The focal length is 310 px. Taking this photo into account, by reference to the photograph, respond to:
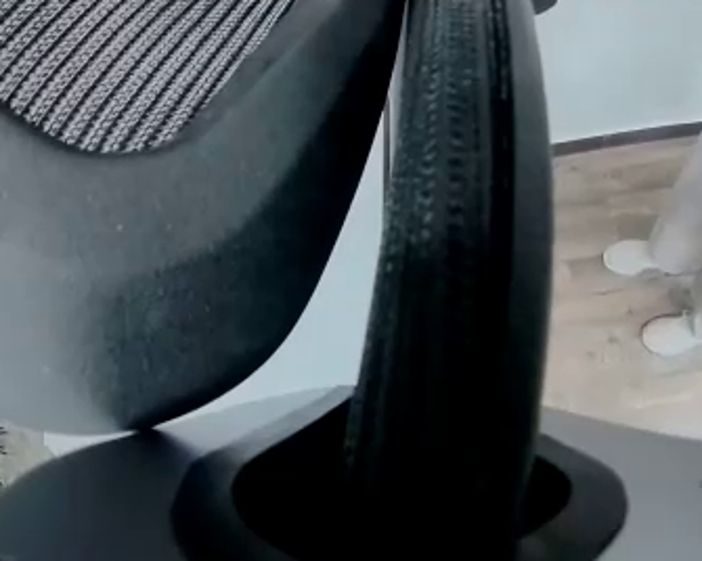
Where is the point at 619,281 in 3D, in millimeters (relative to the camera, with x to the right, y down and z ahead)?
(781, 23, 735)

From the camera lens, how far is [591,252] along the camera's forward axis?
0.79m

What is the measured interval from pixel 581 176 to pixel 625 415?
768 mm

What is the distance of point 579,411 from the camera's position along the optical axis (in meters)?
0.72

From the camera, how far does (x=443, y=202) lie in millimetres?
60

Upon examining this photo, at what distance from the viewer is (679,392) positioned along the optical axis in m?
0.57

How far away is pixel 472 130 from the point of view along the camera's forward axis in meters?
0.06

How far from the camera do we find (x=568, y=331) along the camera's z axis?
78.9cm

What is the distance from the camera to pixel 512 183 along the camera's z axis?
0.06 meters

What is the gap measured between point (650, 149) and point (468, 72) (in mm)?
1256

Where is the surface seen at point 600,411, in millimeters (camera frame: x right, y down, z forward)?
(667, 385, 688)

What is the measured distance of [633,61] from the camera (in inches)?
25.55

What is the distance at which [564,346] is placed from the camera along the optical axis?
0.79m

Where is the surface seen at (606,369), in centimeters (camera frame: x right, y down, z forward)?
(70.0, 27.2, 70.7)

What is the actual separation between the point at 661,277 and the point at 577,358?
0.36 m
